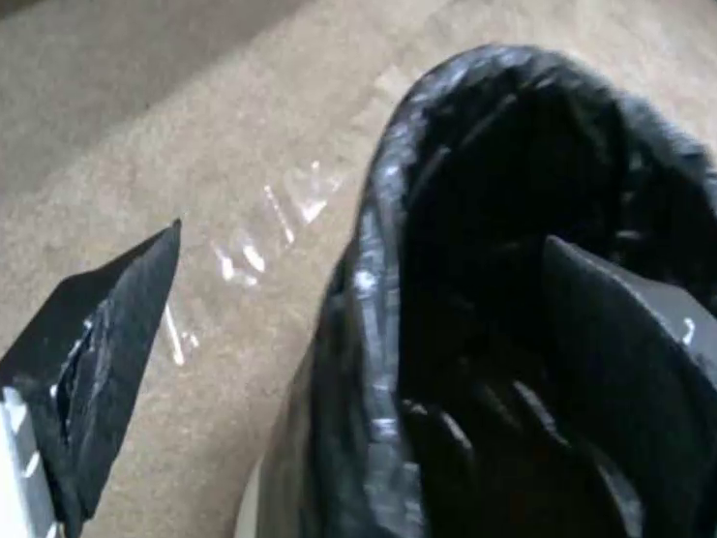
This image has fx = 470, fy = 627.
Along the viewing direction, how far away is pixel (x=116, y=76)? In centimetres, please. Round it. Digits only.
46

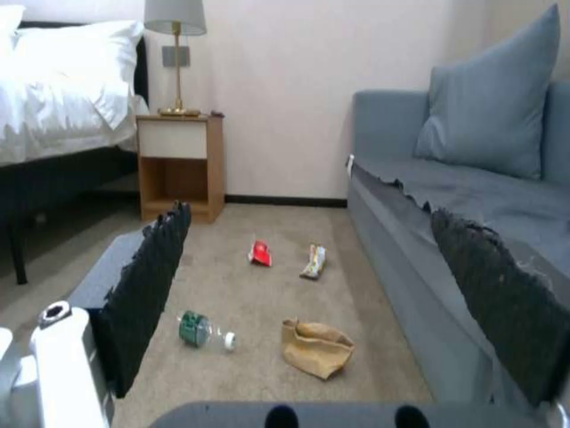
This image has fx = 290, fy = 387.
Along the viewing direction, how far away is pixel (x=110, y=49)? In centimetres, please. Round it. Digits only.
163

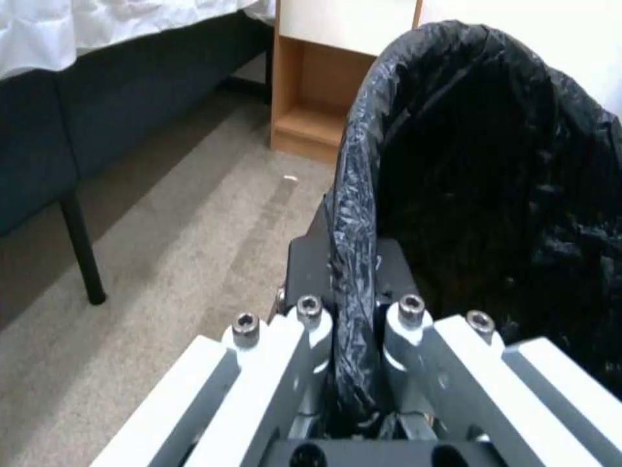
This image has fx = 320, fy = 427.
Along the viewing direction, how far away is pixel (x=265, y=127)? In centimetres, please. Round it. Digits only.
120

